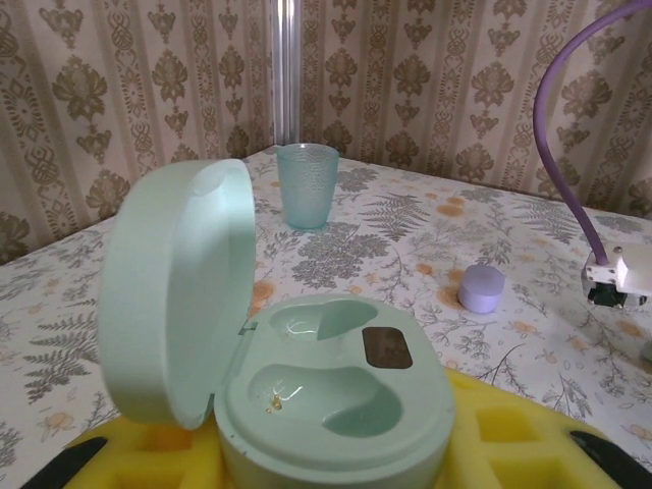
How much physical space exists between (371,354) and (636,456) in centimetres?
30.4

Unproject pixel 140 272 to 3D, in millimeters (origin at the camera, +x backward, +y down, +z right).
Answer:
(-45, 3, -22)

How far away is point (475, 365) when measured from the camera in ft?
1.087

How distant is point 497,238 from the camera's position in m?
0.526

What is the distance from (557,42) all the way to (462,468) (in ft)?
2.380

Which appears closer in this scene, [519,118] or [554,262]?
[554,262]

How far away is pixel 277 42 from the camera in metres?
0.770

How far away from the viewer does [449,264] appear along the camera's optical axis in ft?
1.527

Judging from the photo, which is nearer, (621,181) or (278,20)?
(621,181)

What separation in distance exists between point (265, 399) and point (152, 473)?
0.063 feet

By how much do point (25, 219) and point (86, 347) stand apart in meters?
0.221

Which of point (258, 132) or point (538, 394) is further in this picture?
point (258, 132)

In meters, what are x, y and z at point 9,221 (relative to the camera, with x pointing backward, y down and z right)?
(-0.435, -0.026, -0.354)

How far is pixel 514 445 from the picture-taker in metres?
0.058

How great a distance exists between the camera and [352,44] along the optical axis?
741 millimetres

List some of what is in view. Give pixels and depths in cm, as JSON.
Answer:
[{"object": "mint charging case", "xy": [336, 409], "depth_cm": 6.8}, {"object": "lilac case", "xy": [481, 288], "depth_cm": 38.4}]

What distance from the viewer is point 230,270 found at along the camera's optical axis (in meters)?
0.094

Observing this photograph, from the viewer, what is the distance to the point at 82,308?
37.1 centimetres
